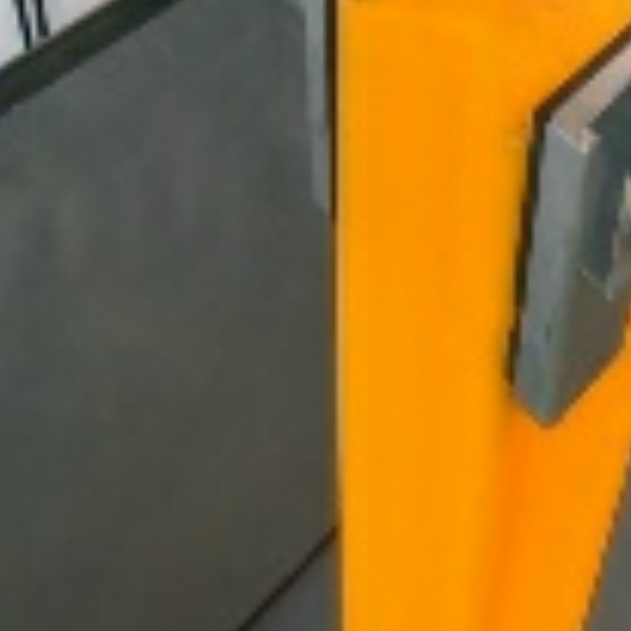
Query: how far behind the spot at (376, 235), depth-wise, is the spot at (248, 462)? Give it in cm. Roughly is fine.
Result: 33 centimetres
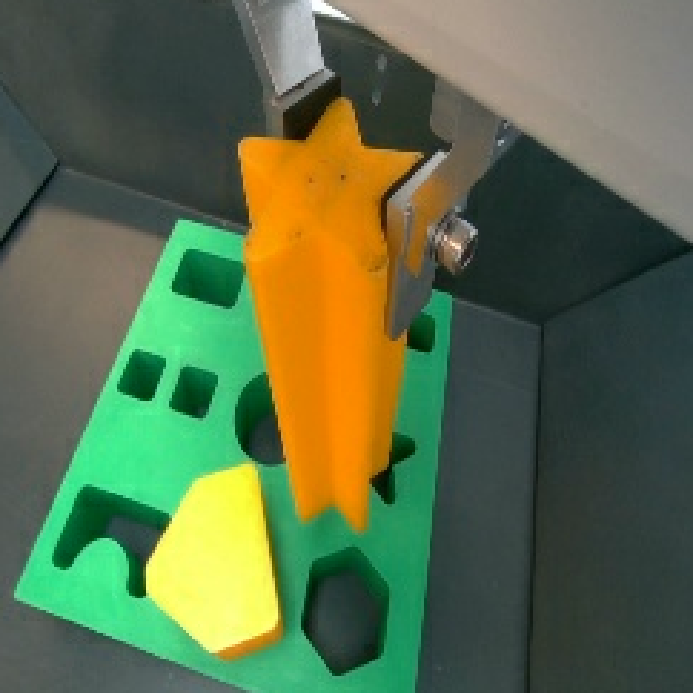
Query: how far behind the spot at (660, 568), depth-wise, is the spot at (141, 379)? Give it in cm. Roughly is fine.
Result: 6 centimetres
